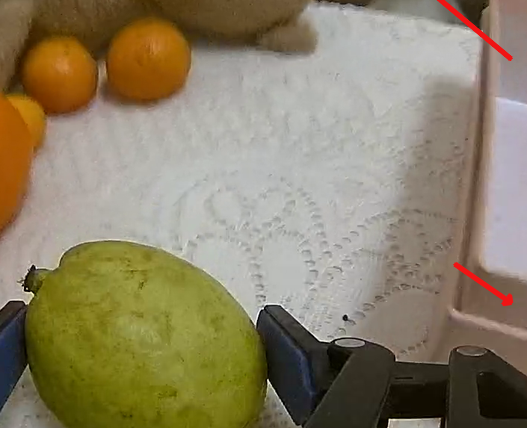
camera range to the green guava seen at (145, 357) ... 4 inches
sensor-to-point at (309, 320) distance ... 8 inches
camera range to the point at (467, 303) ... 5 inches
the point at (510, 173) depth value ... 10 inches
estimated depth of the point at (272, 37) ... 13 inches
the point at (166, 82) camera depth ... 11 inches
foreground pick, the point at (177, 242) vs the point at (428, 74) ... The point at (177, 242)
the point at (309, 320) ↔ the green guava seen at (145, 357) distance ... 4 inches
